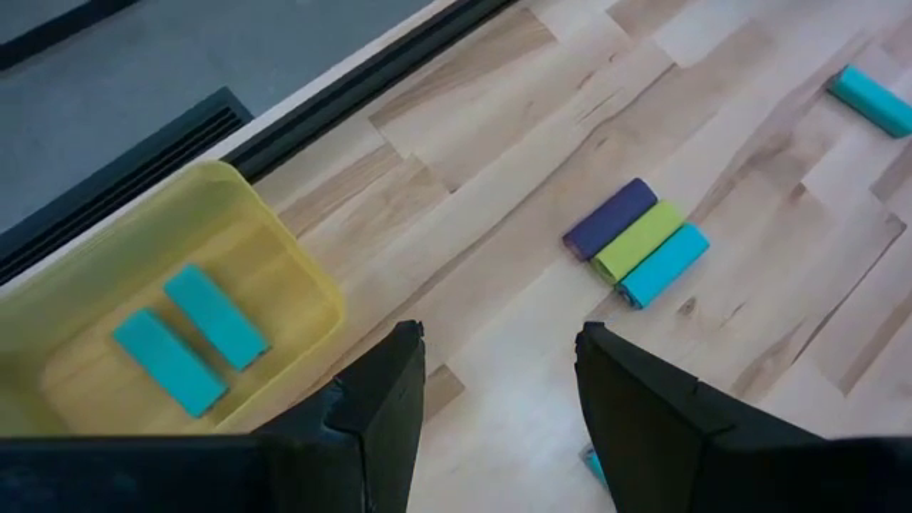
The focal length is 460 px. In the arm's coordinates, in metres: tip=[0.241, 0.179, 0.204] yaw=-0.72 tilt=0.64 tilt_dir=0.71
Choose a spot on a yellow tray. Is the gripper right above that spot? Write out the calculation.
Yellow tray: at (278, 257)
Where the gripper would land: (445, 377)
Error right in the picture ≈ -0.117 m
Error up in the picture ≈ 0.081 m
Picture right, in the arm's axes = (cos(yaw), sin(yaw)) = (cos(-0.72), sin(-0.72)) = (0.752, -0.659)
Picture up, in the arm's axes = (-sin(yaw), cos(yaw)) = (0.659, 0.752)
Move = error right × picture right + error up × picture up = -0.117 × (0.752, -0.659) + 0.081 × (0.659, 0.752) = (-0.035, 0.138) m
Goal = tip + move = (0.241, 0.179) + (-0.035, 0.138) = (0.206, 0.317) m
Length of the move = √((-0.035)² + 0.138²) = 0.142 m
Lined up (within 0.02 m)? 0.142 ≥ 0.02, so no
